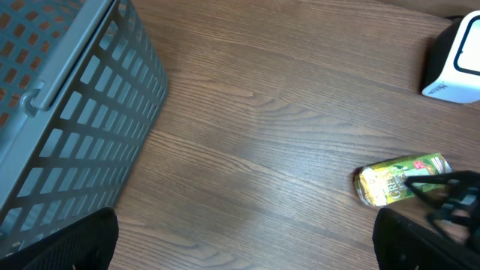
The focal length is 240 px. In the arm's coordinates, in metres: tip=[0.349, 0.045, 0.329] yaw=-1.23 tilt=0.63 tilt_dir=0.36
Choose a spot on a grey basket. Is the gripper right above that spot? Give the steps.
Grey basket: at (84, 79)
Where the gripper would land: (242, 189)
Gap right in the picture ≈ -0.143 m
Gap up in the picture ≈ 0.106 m
Picture right, in the arm's axes = (cos(yaw), sin(yaw)) = (cos(-1.23), sin(-1.23)) = (0.334, -0.942)
Picture up, in the arm's axes = (-sin(yaw), cos(yaw)) = (0.942, 0.334)
Move = gap right · picture right + gap up · picture up = -0.143 · (0.334, -0.942) + 0.106 · (0.942, 0.334) = (0.052, 0.170) m
Target = tip + move = (0.349, 0.045) + (0.052, 0.170) = (0.401, 0.215) m
Length of the move = √(0.052² + 0.170²) = 0.178 m
Lined up (within 0.02 m)? 0.178 ≥ 0.02, so no
